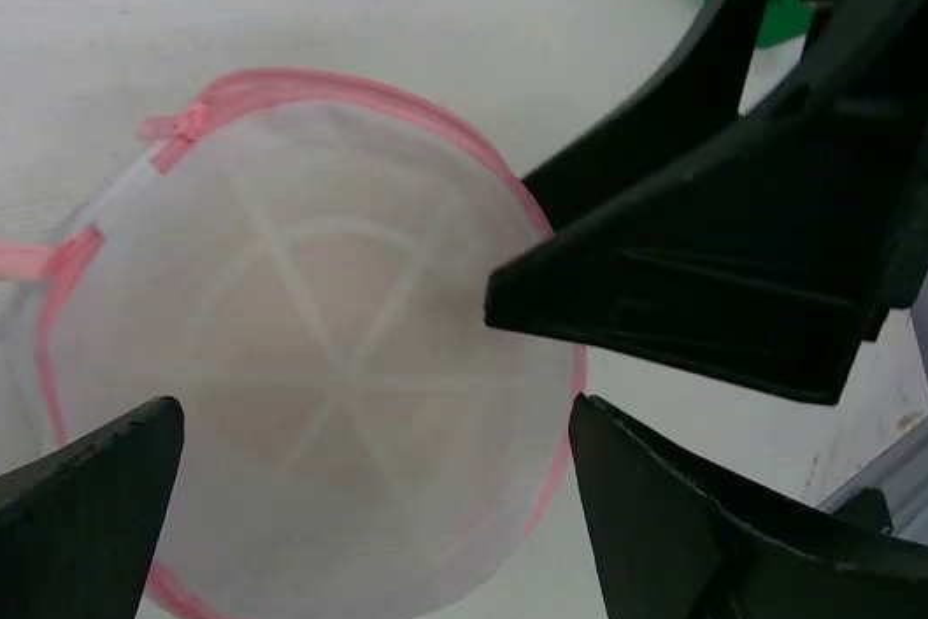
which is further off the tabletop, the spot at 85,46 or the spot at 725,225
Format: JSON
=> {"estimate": "spot at 725,225"}
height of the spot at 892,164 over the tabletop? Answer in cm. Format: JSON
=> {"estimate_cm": 23.3}
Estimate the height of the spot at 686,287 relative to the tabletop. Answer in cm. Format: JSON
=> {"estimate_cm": 19.3}
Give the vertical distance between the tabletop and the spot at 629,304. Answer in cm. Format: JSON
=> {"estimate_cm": 18.3}
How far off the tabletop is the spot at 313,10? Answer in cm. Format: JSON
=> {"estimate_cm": 0.0}
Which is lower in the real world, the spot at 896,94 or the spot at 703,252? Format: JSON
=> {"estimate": "spot at 703,252"}
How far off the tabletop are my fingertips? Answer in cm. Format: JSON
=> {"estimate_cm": 16.3}
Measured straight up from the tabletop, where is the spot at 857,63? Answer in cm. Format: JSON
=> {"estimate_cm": 23.3}
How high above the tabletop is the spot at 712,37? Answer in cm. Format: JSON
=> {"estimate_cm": 17.5}
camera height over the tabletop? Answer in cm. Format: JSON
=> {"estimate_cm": 29.5}
